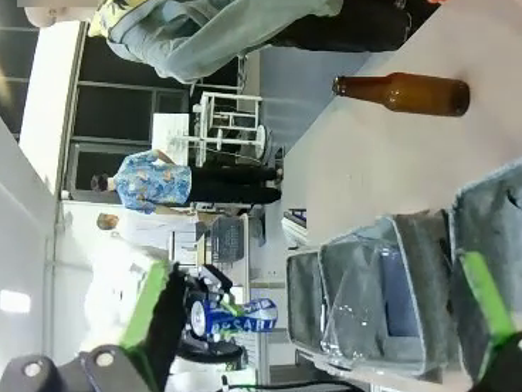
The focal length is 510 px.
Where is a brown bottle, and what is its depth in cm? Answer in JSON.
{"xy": [417, 94], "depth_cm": 66.7}
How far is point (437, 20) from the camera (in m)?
0.778
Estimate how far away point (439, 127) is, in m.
0.757
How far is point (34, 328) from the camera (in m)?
4.373
